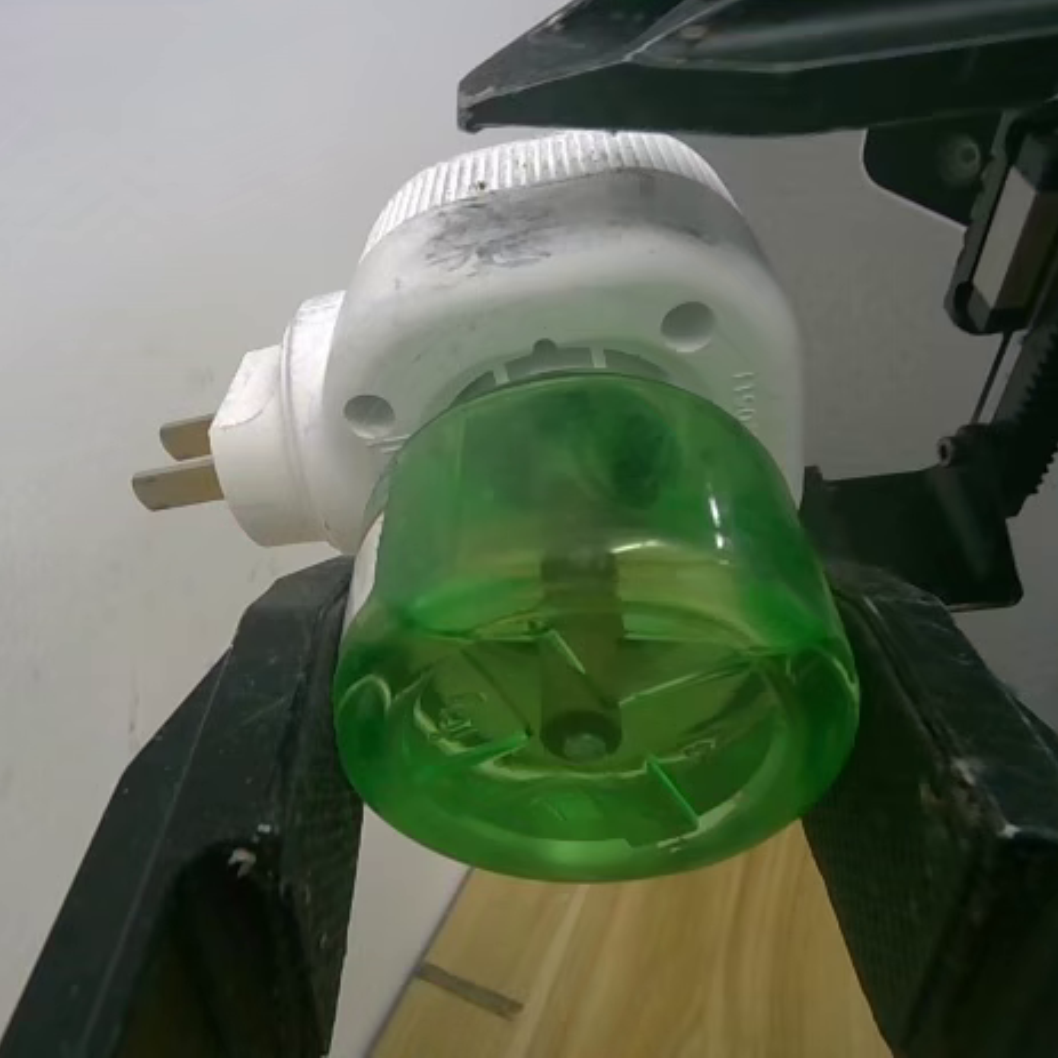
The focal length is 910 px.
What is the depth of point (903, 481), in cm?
14.4
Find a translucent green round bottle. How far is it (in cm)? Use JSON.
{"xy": [597, 668], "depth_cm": 6.7}
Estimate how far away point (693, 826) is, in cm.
7.5
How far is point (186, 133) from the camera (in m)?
0.225
